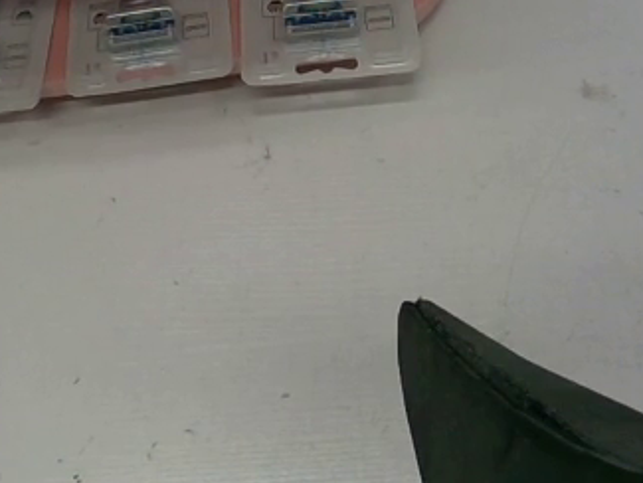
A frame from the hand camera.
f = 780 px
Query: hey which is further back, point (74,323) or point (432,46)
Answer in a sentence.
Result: I'd go with point (432,46).
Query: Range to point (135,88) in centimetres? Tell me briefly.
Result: Estimated at 45.7cm.
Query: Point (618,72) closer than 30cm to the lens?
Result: No.
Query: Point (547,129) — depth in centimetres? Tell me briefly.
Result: Roughly 46.3cm from the viewpoint.
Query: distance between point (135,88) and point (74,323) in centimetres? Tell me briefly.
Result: Straight line: 14.5cm.
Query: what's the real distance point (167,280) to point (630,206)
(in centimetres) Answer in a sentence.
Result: It's about 25.4cm.
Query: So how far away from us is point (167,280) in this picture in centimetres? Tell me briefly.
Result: Roughly 43.2cm.
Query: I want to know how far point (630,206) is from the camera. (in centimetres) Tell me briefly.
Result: 43.8cm, roughly.
